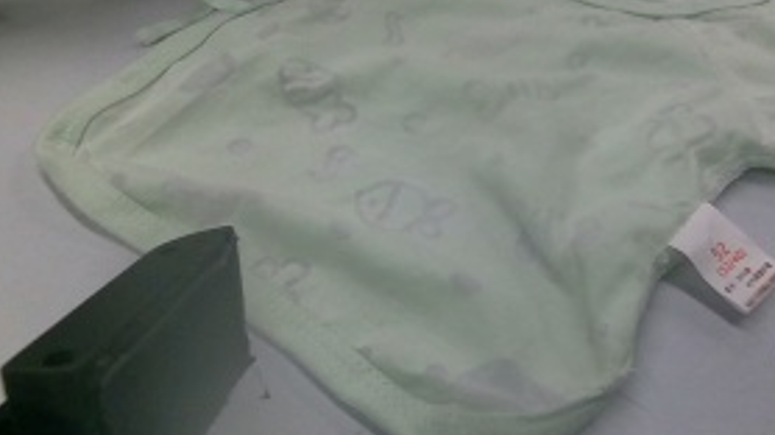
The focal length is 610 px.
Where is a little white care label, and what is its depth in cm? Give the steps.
Location: (737, 266)
Opposite edges: (685, 223), (765, 292)
Apparent size = √((765 - 685)² + (292 - 223)²) = 106 px
Actual size ≈ 2.6 cm
Depth = focal length × actual size / apparent size = 610 × 2.6 / 106 = 15.0 cm
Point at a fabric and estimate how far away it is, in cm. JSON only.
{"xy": [458, 121], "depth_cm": 20.3}
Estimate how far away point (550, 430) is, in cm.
13.2
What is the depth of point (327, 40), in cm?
22.8
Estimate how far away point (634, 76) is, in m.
0.221
